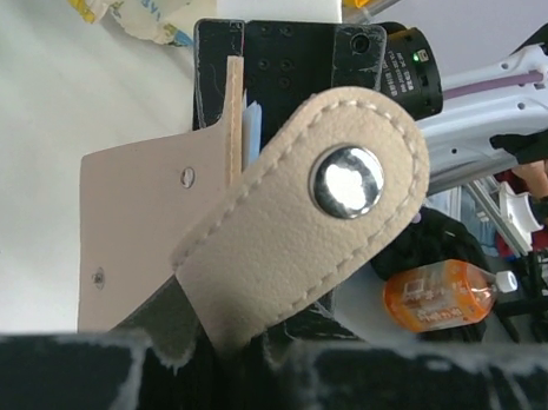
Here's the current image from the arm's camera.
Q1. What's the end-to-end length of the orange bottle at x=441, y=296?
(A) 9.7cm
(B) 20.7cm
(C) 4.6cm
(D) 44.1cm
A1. B

